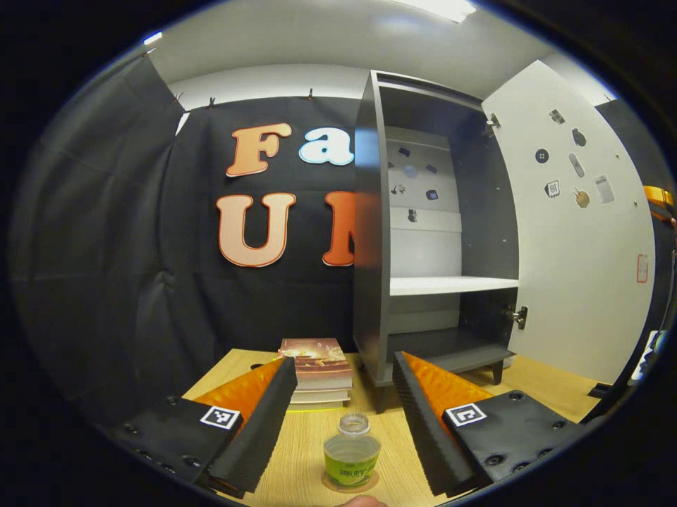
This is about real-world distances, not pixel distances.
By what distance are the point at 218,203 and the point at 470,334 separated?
1.026 m

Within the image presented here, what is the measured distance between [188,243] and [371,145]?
78.8 cm

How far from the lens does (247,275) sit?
2.573ft

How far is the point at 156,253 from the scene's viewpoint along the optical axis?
2.192 feet

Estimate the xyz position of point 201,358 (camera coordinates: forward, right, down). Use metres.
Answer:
(0.750, -0.603, 0.522)

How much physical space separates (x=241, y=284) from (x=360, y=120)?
76.5 centimetres

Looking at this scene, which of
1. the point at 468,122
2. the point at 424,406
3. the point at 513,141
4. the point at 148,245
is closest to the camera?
the point at 424,406

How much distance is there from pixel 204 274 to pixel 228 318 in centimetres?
22.3

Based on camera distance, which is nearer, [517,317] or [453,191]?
[517,317]

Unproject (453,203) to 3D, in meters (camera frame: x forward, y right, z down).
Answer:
(0.673, 0.388, -0.191)

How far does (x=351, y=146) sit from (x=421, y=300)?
0.724m

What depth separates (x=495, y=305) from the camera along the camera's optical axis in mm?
476

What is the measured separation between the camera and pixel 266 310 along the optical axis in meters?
0.784

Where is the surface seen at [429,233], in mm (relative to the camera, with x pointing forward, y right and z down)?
(658, 281, -71)

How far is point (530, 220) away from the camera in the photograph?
36.1 centimetres

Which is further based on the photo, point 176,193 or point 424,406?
point 176,193

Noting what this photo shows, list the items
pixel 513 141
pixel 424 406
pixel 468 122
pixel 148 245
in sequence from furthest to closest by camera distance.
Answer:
pixel 148 245
pixel 468 122
pixel 513 141
pixel 424 406

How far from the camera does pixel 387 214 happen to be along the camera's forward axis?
1.259 feet

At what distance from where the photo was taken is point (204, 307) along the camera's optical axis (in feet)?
2.593

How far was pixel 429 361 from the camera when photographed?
41.1 cm

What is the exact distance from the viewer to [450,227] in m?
0.661

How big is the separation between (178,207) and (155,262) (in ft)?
0.891

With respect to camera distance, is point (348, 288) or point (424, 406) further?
point (348, 288)
